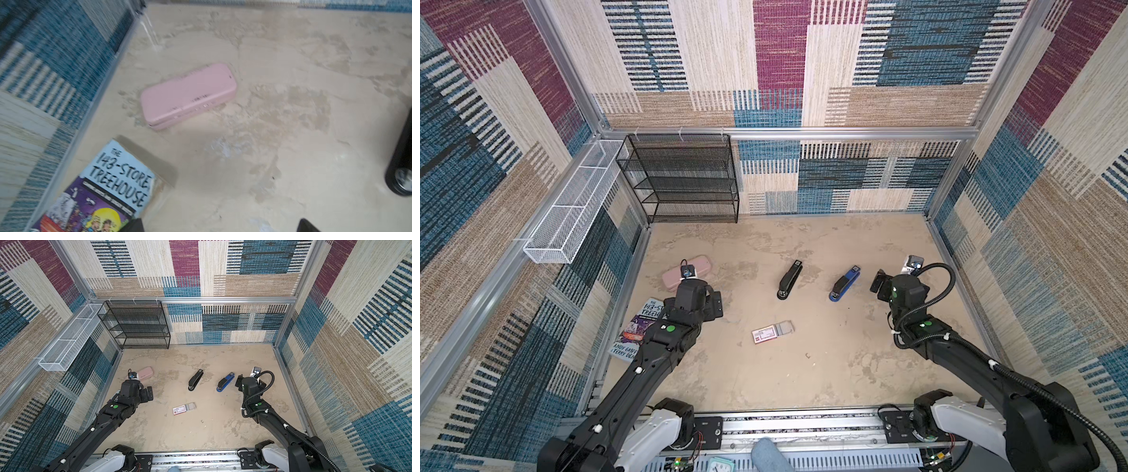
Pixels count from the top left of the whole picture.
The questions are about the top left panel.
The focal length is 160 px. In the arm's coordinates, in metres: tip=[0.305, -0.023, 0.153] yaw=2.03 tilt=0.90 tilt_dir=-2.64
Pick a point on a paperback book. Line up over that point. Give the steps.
Paperback book: at (97, 197)
Spot straight below the gripper: (221, 221)
Offset right in the image ~ -0.167 m
Offset up in the image ~ 0.029 m
Image right, in the arm's axes = (cos(yaw), sin(yaw)) = (cos(2.03), sin(2.03)) = (-0.443, 0.896)
Image up, in the arm's axes = (-sin(yaw), cos(yaw)) = (-0.896, -0.443)
Move = offset right * image right + offset up * image up = -0.167 * (-0.443, 0.896) + 0.029 * (-0.896, -0.443) = (0.048, -0.162) m
New position = tip + move = (0.305, -0.023) + (0.048, -0.162) = (0.353, -0.185) m
Length of the move = sqrt(0.048**2 + (-0.162)**2) = 0.169 m
Lined up to begin with (within 0.02 m)? 0.169 >= 0.02, so no
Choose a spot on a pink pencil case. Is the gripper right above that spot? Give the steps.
Pink pencil case: at (188, 94)
Spot straight below the gripper: (221, 221)
Offset right in the image ~ -0.052 m
Offset up in the image ~ 0.179 m
Image right, in the arm's axes = (cos(yaw), sin(yaw)) = (cos(2.03), sin(2.03)) = (-0.443, 0.896)
Image up, in the arm's axes = (-sin(yaw), cos(yaw)) = (-0.896, -0.443)
Move = offset right * image right + offset up * image up = -0.052 * (-0.443, 0.896) + 0.179 * (-0.896, -0.443) = (-0.137, -0.126) m
New position = tip + move = (0.305, -0.023) + (-0.137, -0.126) = (0.168, -0.149) m
Length of the move = sqrt((-0.137)**2 + (-0.126)**2) = 0.186 m
Lined up (within 0.02 m)? 0.186 >= 0.02, so no
